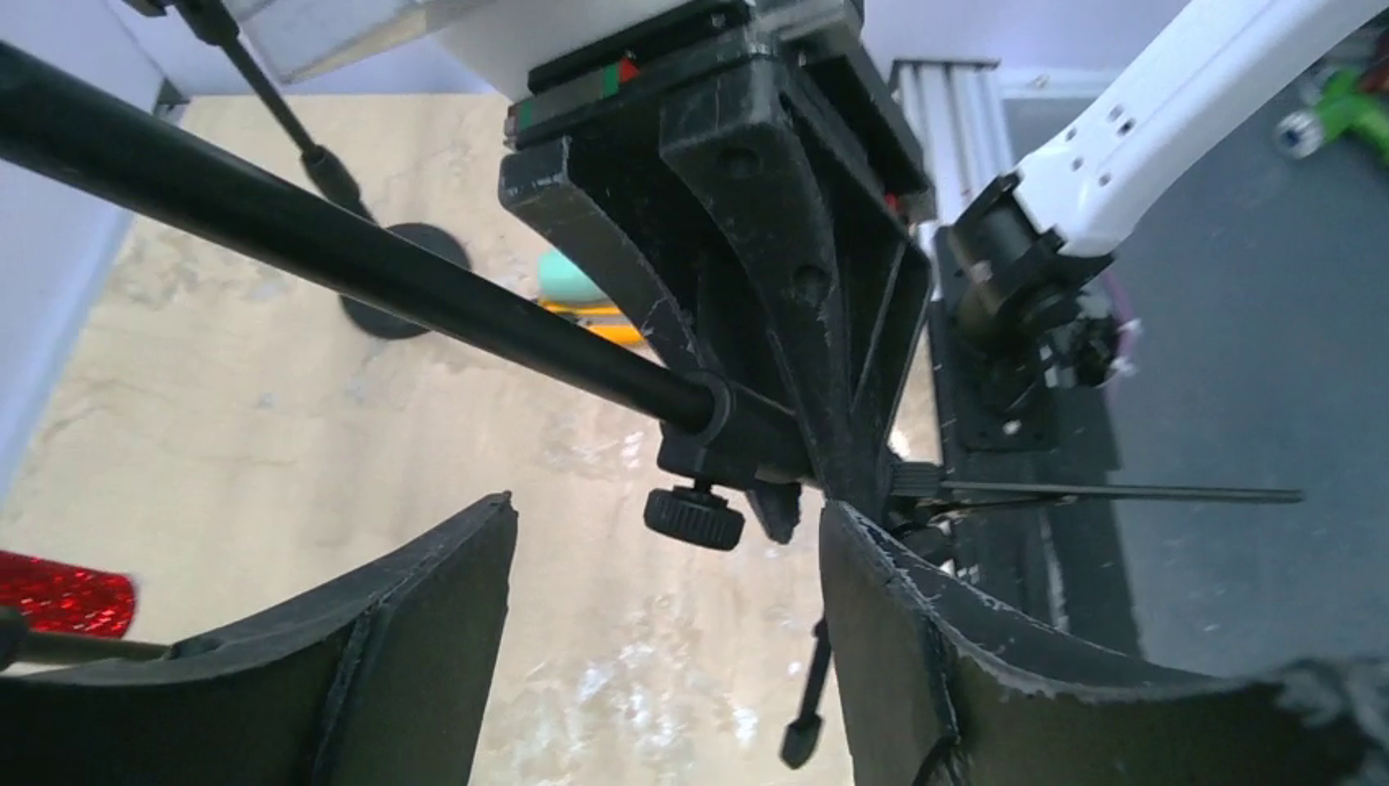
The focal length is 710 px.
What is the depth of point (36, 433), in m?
0.549
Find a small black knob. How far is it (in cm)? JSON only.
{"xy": [692, 516], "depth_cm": 14.8}
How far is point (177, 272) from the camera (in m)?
0.611
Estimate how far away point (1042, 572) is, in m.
0.473
